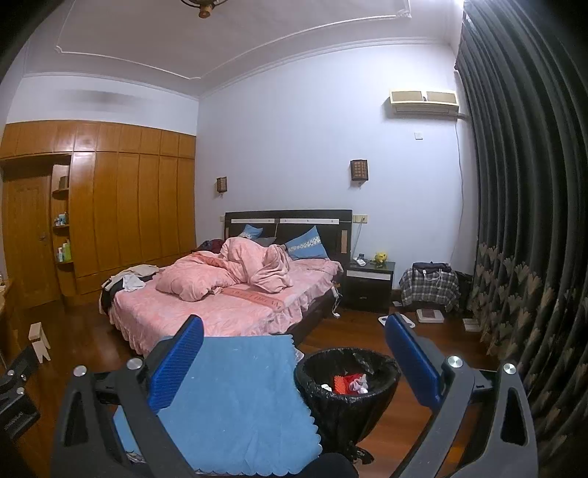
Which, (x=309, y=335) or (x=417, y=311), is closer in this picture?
(x=309, y=335)

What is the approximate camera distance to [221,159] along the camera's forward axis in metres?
3.43

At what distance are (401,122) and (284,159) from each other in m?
1.60

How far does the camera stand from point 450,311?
1872 millimetres

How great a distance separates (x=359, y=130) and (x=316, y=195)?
3.219 feet

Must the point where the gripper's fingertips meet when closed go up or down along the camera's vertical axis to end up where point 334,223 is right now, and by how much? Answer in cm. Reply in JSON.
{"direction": "up", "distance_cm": 35.6}

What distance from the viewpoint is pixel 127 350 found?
137.3 centimetres

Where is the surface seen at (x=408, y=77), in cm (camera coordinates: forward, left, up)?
(189.2, -140.9, 212.5)

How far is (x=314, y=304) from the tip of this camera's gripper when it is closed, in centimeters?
179.0

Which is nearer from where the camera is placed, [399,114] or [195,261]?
[195,261]

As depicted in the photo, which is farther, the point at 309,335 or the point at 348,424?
the point at 309,335

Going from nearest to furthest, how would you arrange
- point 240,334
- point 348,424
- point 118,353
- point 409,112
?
point 348,424, point 240,334, point 118,353, point 409,112

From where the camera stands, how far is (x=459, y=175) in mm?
1885

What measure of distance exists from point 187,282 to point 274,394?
1.07 m

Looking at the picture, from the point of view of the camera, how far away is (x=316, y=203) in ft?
9.01

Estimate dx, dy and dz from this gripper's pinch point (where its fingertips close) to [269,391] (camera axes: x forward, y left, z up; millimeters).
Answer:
(466, 78, -398)

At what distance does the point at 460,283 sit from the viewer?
1836 mm

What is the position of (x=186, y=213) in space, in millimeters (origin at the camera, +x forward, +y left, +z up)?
(3718, 1945, 665)

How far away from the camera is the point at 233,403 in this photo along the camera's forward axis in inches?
20.98

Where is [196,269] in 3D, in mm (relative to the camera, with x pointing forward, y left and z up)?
(1529, 709, -135)

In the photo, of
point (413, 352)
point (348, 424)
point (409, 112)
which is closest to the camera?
point (413, 352)

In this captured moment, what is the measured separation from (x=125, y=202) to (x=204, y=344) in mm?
3007

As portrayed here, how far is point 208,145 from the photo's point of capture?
3542 mm

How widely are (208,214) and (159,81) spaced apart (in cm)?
266.8

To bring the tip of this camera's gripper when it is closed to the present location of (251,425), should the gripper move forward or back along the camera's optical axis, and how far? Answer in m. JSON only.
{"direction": "forward", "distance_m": 0.326}

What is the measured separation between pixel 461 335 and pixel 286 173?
2767 millimetres

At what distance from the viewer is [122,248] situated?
8.750 feet
